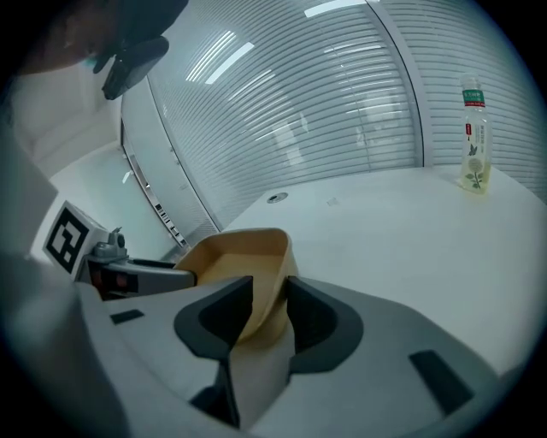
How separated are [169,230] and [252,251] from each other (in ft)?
9.695

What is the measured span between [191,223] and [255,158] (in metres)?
0.980

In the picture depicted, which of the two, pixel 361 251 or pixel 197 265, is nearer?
pixel 361 251

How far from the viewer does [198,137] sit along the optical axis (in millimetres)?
513

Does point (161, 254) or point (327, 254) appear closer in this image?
point (327, 254)

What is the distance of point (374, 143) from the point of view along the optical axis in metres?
0.265

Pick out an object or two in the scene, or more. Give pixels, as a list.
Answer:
- clear bottle (473, 141)

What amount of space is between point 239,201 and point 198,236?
82.3 cm

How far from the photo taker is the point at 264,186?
1.662ft

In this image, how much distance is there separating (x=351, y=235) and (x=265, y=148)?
1.287ft

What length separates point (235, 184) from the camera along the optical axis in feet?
1.886

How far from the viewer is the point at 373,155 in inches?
11.10

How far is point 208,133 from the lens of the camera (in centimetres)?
47.9

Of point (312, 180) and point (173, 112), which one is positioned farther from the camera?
point (173, 112)

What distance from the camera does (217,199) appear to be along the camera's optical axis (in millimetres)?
708

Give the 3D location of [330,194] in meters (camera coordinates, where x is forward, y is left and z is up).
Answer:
(0.272, -0.125, 0.049)

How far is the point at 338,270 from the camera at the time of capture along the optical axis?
0.134m

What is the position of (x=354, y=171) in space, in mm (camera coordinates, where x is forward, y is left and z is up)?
(331, -233, 132)
